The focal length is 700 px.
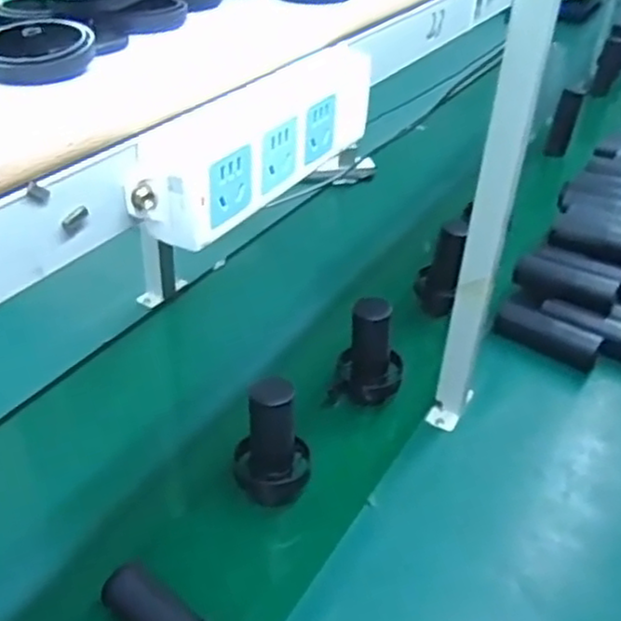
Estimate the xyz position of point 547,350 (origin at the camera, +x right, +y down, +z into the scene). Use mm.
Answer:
(371, 63, 1124)

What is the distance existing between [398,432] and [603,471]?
0.965ft

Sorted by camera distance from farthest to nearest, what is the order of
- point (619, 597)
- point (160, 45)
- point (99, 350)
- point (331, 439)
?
1. point (99, 350)
2. point (331, 439)
3. point (619, 597)
4. point (160, 45)

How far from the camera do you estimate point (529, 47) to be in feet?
2.444

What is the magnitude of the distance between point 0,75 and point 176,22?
4.93 inches

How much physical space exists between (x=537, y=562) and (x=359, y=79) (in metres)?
0.656

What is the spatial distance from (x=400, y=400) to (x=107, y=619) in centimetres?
56.0

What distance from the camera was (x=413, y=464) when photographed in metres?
0.951

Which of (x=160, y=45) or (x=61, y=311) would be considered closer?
(x=160, y=45)

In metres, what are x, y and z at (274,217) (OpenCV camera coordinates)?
(-0.078, -0.199, 1.504)

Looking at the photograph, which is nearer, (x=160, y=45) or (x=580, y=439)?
(x=160, y=45)

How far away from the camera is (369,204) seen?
167.2cm

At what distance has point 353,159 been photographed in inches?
64.35

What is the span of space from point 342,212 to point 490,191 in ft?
2.965

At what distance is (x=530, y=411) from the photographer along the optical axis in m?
1.038

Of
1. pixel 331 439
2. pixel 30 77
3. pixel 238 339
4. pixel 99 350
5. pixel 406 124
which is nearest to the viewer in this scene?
pixel 30 77

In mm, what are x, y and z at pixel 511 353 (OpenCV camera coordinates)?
(313, 67, 1119)

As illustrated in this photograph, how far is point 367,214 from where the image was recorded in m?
1.673

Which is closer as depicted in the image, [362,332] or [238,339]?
[362,332]

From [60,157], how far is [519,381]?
921 millimetres

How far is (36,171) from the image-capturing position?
0.865 ft

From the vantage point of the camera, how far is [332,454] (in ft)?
3.574

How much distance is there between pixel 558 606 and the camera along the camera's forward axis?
795 mm
